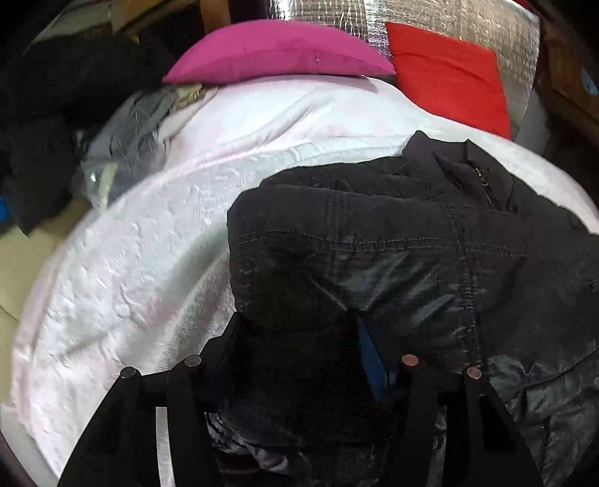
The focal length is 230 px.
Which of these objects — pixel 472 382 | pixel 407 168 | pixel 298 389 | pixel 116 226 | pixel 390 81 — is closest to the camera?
pixel 472 382

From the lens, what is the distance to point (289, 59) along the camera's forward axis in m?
0.28

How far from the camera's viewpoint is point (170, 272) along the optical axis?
0.18 m

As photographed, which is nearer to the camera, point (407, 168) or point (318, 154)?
point (407, 168)

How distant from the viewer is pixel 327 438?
0.07 meters

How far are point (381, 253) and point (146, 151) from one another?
43.9 cm

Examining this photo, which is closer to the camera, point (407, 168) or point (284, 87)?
point (407, 168)

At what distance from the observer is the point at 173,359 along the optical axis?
133 millimetres

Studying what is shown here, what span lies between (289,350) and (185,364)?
48 mm

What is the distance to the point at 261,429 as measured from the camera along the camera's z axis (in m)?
0.08

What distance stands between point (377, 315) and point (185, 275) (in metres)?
0.15

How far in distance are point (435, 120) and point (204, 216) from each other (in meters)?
0.48

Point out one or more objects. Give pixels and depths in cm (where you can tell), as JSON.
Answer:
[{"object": "red pillow", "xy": [449, 78]}, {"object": "silver foil headboard", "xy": [411, 18]}, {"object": "pink pillow", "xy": [277, 52]}, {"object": "white quilted bedspread", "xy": [149, 244], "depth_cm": 21.7}, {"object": "black padded jacket", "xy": [393, 255], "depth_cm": 12.1}]

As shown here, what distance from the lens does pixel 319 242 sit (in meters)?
0.13

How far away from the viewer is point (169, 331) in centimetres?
14.5

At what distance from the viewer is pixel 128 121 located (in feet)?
0.91

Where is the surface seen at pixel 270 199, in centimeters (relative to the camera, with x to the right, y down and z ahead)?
(-2.0, -4.1, 16.0)

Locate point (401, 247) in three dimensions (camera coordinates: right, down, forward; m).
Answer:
(0.060, -0.006, 0.123)
